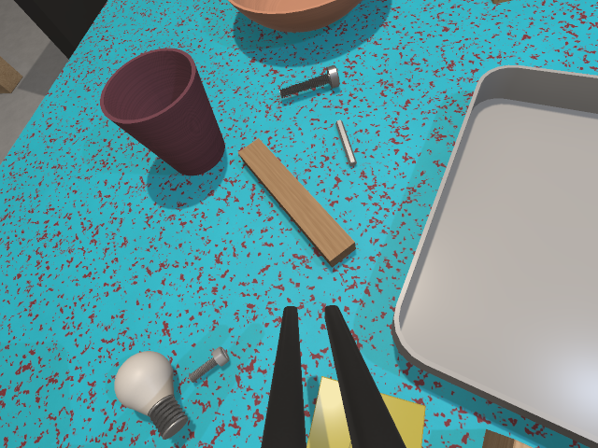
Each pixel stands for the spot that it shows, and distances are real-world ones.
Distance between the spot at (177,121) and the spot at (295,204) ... 4.1 inches
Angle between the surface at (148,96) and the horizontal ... 82°
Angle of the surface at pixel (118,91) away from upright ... 8°
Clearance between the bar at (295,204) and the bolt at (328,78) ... 2.0 inches
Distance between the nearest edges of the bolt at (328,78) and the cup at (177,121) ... 2.5 inches
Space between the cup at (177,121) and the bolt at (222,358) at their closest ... 5.9 inches
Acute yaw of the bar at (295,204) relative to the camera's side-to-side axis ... 54°
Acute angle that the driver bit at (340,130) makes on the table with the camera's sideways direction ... 79°
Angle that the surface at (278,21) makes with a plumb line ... 29°
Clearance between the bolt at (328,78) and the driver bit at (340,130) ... 1.6 inches
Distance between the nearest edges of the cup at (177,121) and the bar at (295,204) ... 0.8 inches
